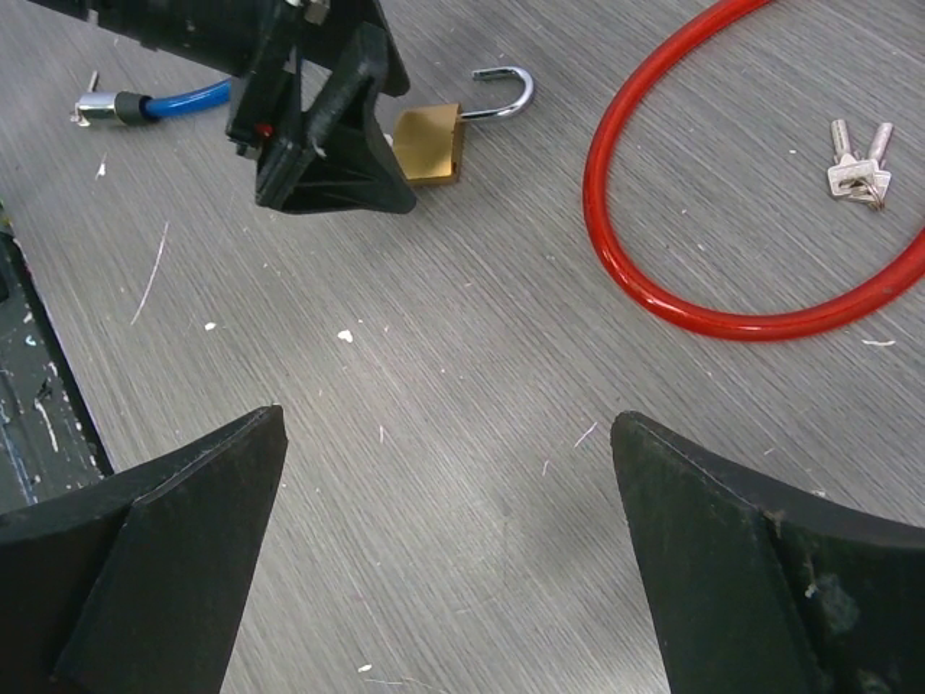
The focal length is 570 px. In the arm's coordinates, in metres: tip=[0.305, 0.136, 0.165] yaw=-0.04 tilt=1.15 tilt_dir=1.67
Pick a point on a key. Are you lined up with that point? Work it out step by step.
Key: at (849, 172)
Spot straight below the gripper: (539, 460)
Offset right in the image ~ 0.155 m
Offset up in the image ~ 0.129 m
Image right, in the arm's axes = (cos(yaw), sin(yaw)) = (cos(-0.04), sin(-0.04)) = (0.999, -0.040)
Image up, in the arm's axes = (-sin(yaw), cos(yaw)) = (0.040, 0.999)
Move = offset right * image right + offset up * image up = 0.155 * (0.999, -0.040) + 0.129 * (0.040, 0.999) = (0.160, 0.123) m
Goal = tip + move = (0.305, 0.136) + (0.160, 0.123) = (0.465, 0.259) m
Length of the move = sqrt(0.160**2 + 0.123**2) = 0.202 m
Lined up (within 0.02 m)? 0.202 >= 0.02, so no
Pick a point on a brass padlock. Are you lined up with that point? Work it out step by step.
Brass padlock: at (428, 130)
Spot straight below the gripper: (539, 460)
Offset right in the image ~ -0.055 m
Offset up in the image ~ 0.192 m
Image right, in the arm's axes = (cos(yaw), sin(yaw)) = (cos(-0.04), sin(-0.04)) = (0.999, -0.040)
Image up, in the arm's axes = (-sin(yaw), cos(yaw)) = (0.040, 0.999)
Move = offset right * image right + offset up * image up = -0.055 * (0.999, -0.040) + 0.192 * (0.040, 0.999) = (-0.047, 0.194) m
Goal = tip + move = (0.305, 0.136) + (-0.047, 0.194) = (0.258, 0.330) m
Length of the move = sqrt((-0.047)**2 + 0.194**2) = 0.200 m
Lined up (within 0.02 m)? 0.200 >= 0.02, so no
